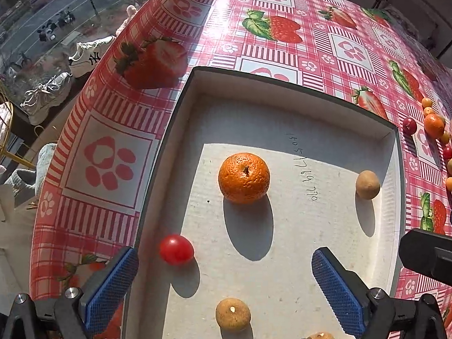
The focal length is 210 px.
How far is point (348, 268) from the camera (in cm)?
15.3
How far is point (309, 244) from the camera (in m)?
0.157
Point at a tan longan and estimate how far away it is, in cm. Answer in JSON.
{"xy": [367, 185], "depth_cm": 15.0}
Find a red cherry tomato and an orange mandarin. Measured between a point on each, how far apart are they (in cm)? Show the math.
Red cherry tomato: at (175, 248), depth ≈ 13.7 cm
Orange mandarin: at (244, 177), depth ≈ 13.7 cm
Offset across the image ≈ 6.7 cm
Depth offset = 13.7 - 13.7 = 0.0 cm
Straight-line distance = √(offset across the image² + depth offset²) = √(6.7² + 0.0²) = 6.7 cm
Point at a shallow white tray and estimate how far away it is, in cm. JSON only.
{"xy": [291, 101], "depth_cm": 17.3}
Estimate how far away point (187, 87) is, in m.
0.153
